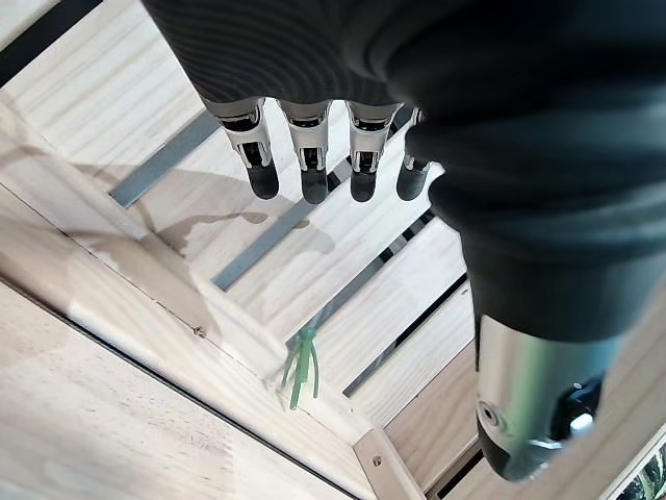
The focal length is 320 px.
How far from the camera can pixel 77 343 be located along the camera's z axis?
105 millimetres

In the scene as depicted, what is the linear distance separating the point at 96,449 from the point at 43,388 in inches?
0.88

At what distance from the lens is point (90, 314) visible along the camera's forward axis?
11.7 cm

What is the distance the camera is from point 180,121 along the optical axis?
0.177 meters

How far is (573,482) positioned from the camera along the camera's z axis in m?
0.203

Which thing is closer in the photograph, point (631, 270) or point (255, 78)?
point (631, 270)

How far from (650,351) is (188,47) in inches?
12.29

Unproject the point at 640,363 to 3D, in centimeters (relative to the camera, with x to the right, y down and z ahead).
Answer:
(20.9, 6.4, 22.5)

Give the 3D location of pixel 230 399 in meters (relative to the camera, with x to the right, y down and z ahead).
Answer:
(-0.053, 0.064, 0.162)

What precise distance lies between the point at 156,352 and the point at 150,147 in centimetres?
11.0

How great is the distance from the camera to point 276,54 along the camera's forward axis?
72mm

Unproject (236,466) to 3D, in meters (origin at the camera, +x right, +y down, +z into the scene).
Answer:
(-0.041, 0.080, 0.133)

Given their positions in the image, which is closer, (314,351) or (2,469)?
(2,469)

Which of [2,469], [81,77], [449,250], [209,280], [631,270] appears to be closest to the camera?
[631,270]

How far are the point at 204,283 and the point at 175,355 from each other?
0.208 feet

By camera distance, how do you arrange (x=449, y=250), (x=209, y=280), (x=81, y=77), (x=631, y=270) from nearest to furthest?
(x=631, y=270), (x=81, y=77), (x=209, y=280), (x=449, y=250)

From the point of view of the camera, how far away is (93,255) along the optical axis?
0.472 ft

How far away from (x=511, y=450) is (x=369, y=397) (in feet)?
0.768

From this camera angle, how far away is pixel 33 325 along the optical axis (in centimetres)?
9.6

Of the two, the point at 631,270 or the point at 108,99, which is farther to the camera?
the point at 108,99

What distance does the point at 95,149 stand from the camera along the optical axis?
0.166 m

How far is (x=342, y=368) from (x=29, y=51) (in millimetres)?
261

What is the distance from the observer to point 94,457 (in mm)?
91
